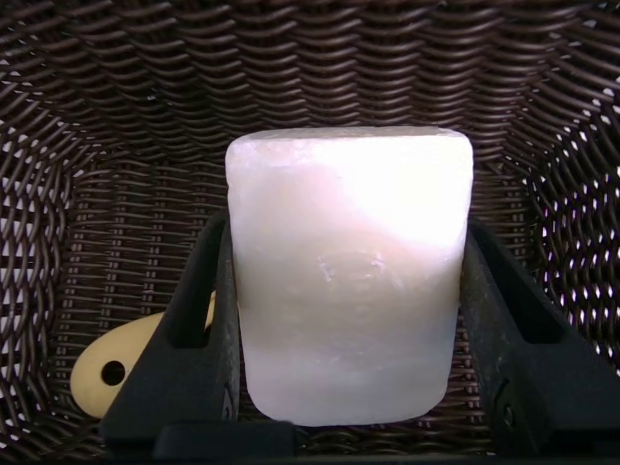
Operator: How much further from the lens than the white block located at [349, 278] is pixel [45, 433]? Reply in plain English.
Robot: It's 3.4 cm farther away.
Operator: How much further from the lens than pixel [229, 360] is pixel [144, 69]? Reply in plain English.
Robot: It's 4.3 cm farther away.
Operator: How much further from the lens than pixel [250, 44] is pixel [46, 306]? Reply in plain English.
Robot: It's 6.1 cm farther away.
